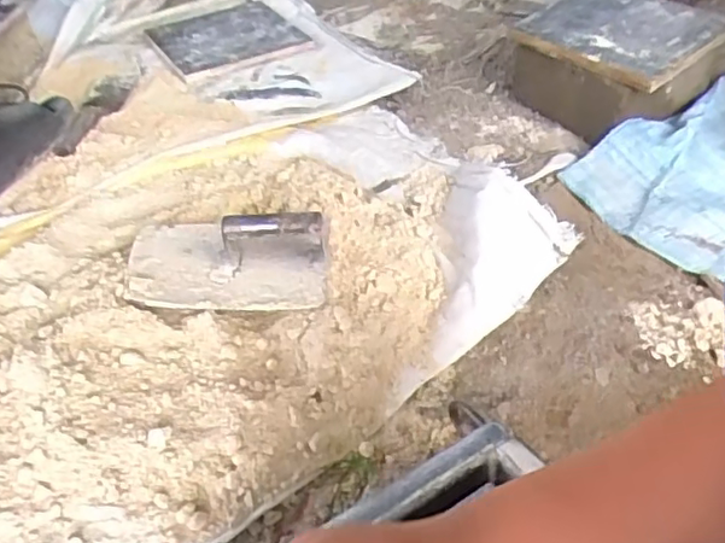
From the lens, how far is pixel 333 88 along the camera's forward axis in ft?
3.750

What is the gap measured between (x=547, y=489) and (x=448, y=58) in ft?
3.224

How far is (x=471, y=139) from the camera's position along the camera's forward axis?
103.9 centimetres

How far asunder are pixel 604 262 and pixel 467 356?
0.235 metres

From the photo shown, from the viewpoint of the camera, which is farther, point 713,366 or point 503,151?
point 503,151

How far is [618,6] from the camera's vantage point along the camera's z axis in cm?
108.2

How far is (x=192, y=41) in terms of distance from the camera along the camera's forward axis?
4.150ft

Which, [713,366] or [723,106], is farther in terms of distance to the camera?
[723,106]

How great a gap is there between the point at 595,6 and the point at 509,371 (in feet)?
2.083

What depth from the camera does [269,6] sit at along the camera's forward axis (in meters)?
1.342

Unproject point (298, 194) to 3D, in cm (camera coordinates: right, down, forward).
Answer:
(-7.9, -9.5, 88.6)

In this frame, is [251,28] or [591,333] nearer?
[591,333]

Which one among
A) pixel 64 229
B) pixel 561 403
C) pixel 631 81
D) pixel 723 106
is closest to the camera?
pixel 561 403

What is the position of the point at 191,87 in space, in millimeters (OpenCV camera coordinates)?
(-278, -299, 1161)

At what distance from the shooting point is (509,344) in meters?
0.765

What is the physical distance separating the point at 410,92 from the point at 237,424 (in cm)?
64.8

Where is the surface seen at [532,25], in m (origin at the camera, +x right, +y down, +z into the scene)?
(0.245, -0.353, 1.026)

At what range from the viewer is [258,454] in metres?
0.644

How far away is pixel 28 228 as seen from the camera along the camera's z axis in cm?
88.5

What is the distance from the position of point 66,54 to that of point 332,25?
47.8 cm

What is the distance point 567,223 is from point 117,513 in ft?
1.983

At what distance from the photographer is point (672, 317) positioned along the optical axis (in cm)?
77.7

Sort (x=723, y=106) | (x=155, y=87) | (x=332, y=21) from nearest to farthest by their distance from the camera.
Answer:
(x=723, y=106)
(x=155, y=87)
(x=332, y=21)
